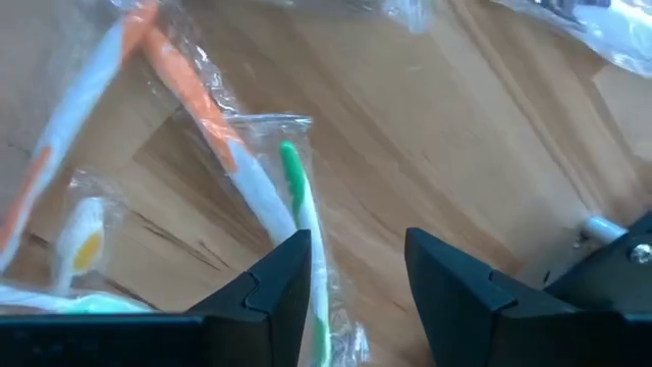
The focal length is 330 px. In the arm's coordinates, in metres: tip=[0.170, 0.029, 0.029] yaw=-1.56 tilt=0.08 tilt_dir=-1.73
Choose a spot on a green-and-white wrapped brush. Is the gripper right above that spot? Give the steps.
Green-and-white wrapped brush: pixel (303, 218)
Going straight down, the gripper lands at: (350, 192)
Error right in the image ~ -0.021 m
Error up in the image ~ -0.010 m
Image right, in the arm's axes = (cos(yaw), sin(yaw)) = (cos(-1.56), sin(-1.56)) = (0.011, -1.000)
Image up, in the arm's axes = (-sin(yaw), cos(yaw)) = (1.000, 0.011)
Move = error right * image right + error up * image up = -0.021 * (0.011, -1.000) + (-0.010) * (1.000, 0.011) = (-0.010, 0.021) m
Goal = tip + move = (0.170, 0.029) + (-0.010, 0.021) = (0.160, 0.050) m
Length of the move = sqrt((-0.010)**2 + 0.021**2) = 0.023 m
Lined up (within 0.02 m)? 0.023 >= 0.02, so no
